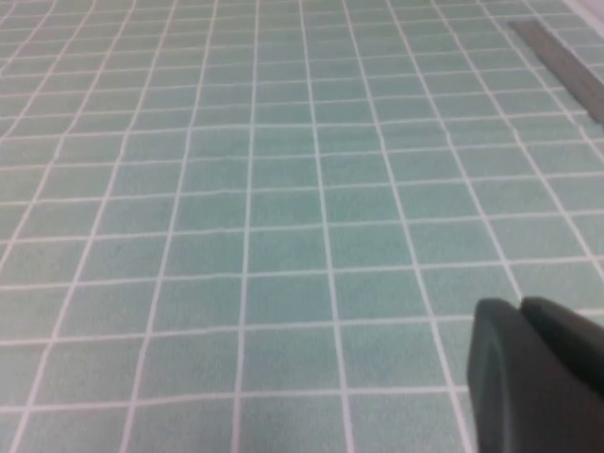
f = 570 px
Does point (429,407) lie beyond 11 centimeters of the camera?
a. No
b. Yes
b. Yes

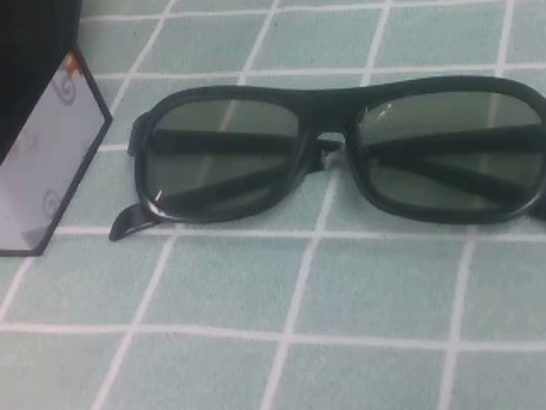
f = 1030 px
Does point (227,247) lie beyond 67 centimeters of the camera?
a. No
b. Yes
a. No

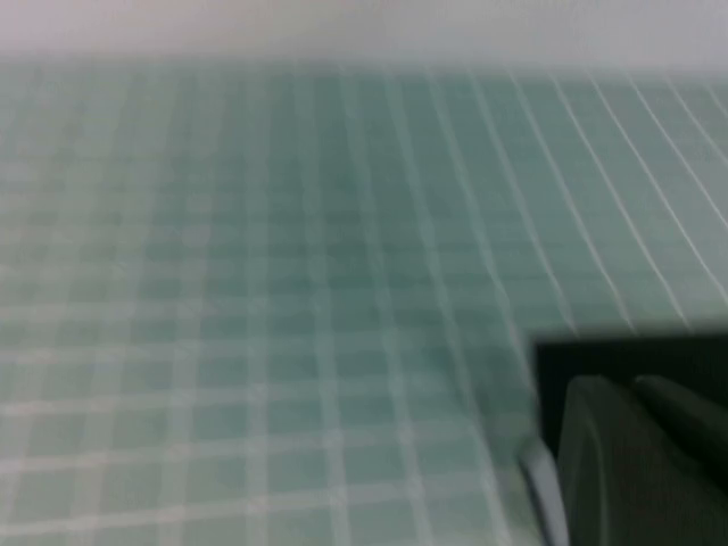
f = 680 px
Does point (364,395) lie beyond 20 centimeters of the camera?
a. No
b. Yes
b. Yes

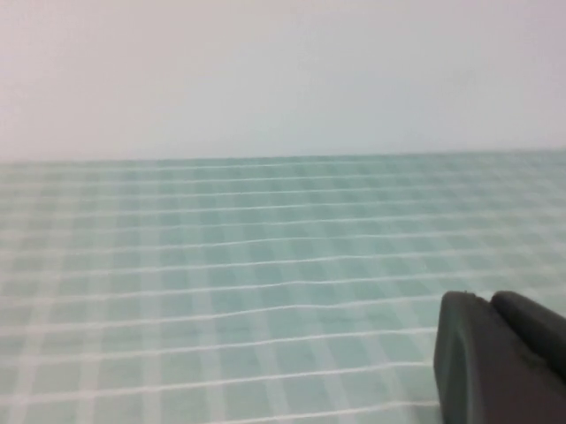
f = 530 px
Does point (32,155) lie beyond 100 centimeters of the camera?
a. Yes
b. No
b. No

